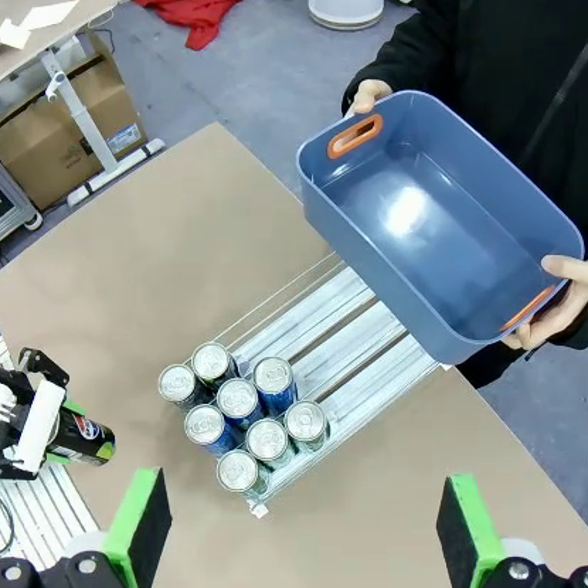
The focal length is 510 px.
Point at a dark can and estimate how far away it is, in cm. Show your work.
Location: (237, 394)
Opposite edges: (224, 382), (255, 421)
Span in the image = √((255 - 224)² + (421 - 382)²) = 50 px
Physical span ≈ 6.3 cm
Distance = focal length × physical span / span in the image = 510 × 6.3 / 50 = 64.3 cm
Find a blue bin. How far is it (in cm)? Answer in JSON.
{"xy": [445, 230], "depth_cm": 58.5}
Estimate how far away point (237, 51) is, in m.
2.279
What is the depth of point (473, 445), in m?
0.728
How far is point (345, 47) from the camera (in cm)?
223.3
